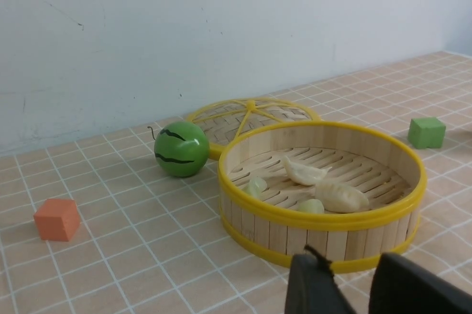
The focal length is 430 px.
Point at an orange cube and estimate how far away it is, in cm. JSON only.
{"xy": [55, 216], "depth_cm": 48.0}
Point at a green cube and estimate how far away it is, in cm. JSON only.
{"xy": [427, 128], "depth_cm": 60.0}
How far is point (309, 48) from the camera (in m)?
0.851
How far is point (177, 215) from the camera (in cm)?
52.5
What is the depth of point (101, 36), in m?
0.684
